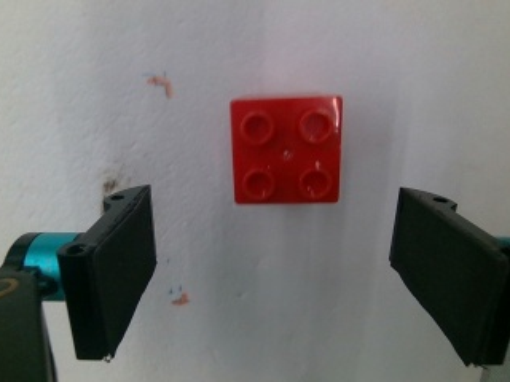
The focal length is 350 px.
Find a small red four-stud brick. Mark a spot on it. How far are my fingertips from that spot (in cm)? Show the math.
Where the fingertips would meet: pixel (268, 214), depth ~ 11.4 cm
Small red four-stud brick: pixel (286, 148), depth ~ 9.8 cm
Ahead = object depth - fingertip depth = 9.8 - 11.4 = -1.6 cm
Right of the fingertips ~ 0.4 cm
Down from the fingertips ~ -1.9 cm
Total distance = sqrt(ahead**2 + right**2 + down**2) = sqrt((-1.6)**2 + 0.4**2 + (-1.9)**2) = 2.5 cm
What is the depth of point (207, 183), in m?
0.147
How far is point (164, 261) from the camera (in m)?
0.160
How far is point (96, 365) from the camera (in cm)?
18.3
